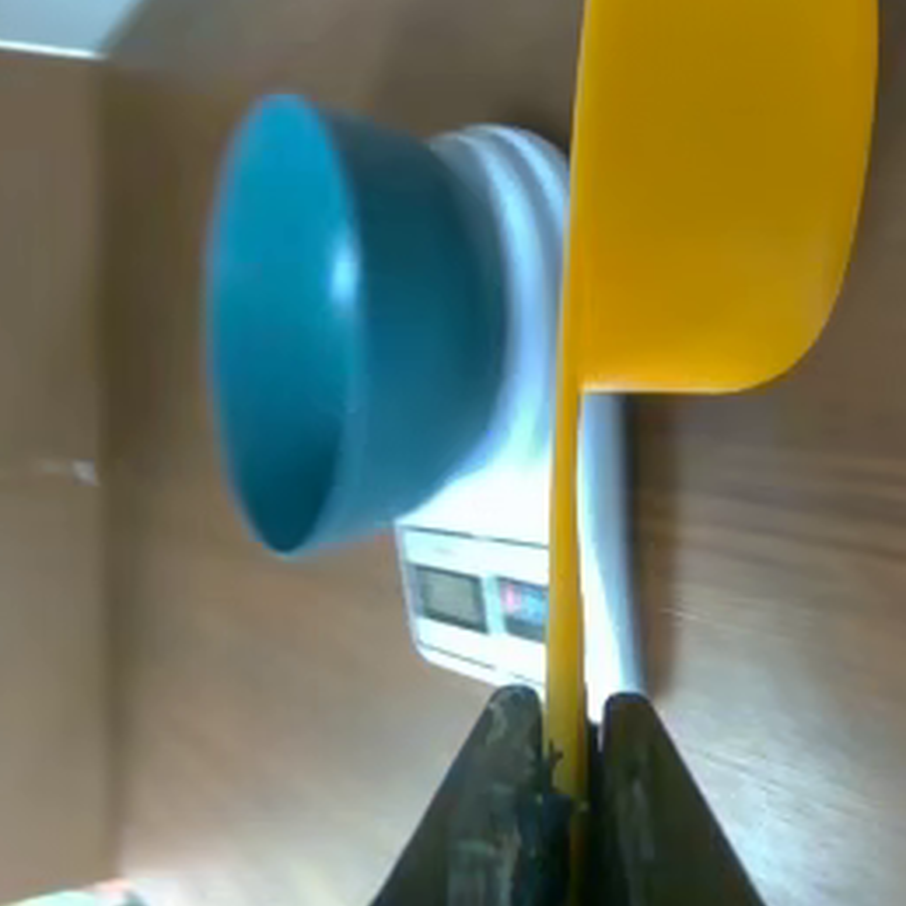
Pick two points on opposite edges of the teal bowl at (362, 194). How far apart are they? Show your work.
Real span ≈ 14.1 cm
Edges: (355, 120), (355, 540)
Span in the image = 540 - 120 = 420 px
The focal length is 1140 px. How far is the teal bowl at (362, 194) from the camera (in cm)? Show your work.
Distance = focal length × real span / span in the image = 1140 × 14.1 / 420 = 38.3 cm
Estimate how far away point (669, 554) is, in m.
0.39
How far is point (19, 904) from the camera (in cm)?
106.2
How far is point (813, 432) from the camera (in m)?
0.34
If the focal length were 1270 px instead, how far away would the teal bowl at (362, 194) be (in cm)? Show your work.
Distance = focal length × real span / span in the image = 1270 × 14.1 / 420 = 42.6 cm
